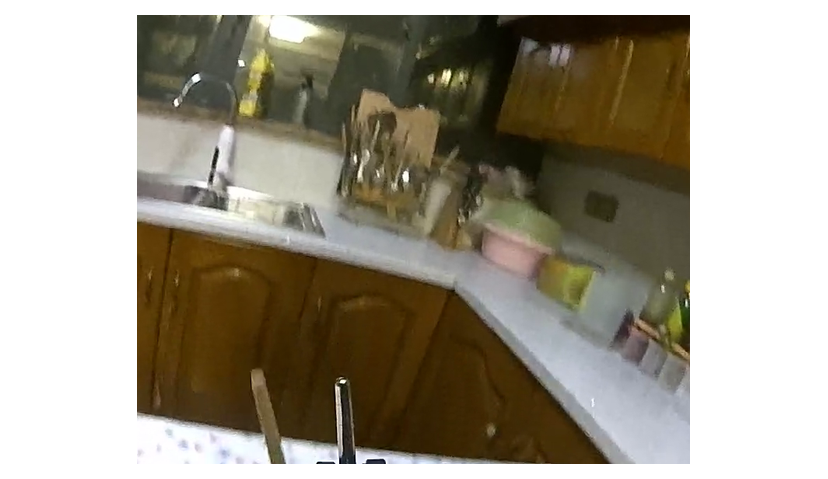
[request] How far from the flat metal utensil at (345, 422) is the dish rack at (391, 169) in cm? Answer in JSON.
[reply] {"estimate_cm": 139}
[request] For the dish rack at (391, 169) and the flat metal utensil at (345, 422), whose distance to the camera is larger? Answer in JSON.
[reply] {"estimate": "dish rack"}
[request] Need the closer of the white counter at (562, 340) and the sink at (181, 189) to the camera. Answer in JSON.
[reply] {"estimate": "white counter"}
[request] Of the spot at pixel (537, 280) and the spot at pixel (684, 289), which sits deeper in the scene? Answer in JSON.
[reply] {"estimate": "spot at pixel (537, 280)"}
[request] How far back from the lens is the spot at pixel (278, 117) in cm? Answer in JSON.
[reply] {"estimate_cm": 160}
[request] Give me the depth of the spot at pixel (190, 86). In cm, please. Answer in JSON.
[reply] {"estimate_cm": 142}
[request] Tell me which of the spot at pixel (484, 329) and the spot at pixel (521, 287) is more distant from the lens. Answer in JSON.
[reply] {"estimate": "spot at pixel (521, 287)"}
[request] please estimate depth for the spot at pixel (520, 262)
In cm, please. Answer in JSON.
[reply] {"estimate_cm": 157}
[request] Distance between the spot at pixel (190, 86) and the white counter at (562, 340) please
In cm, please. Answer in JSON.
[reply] {"estimate_cm": 135}
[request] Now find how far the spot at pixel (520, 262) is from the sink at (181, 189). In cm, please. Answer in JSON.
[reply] {"estimate_cm": 110}
